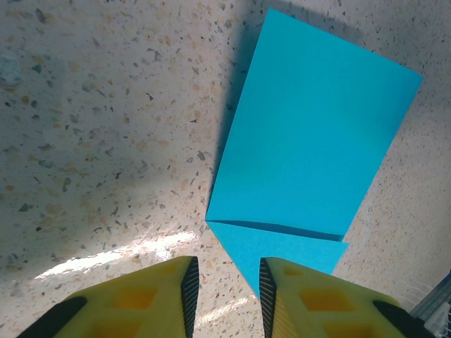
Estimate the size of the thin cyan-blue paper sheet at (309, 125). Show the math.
Actual size ~ 11.6 cm
Endpoints: (254, 255), (346, 42)
Size in the image = sqrt((346 - 254)**2 + (255 - 42)**2) = 232 px
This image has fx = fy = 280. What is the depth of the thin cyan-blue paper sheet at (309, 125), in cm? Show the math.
Distance = focal length * actual size / size in the image = 280 * 11.6 / 232 = 14.0 cm
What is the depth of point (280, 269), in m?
0.078
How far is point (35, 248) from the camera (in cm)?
9.2
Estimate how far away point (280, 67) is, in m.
0.118
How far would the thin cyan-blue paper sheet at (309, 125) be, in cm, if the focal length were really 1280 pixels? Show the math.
Distance = focal length * actual size / size in the image = 1280 * 11.6 / 232 = 64.0 cm
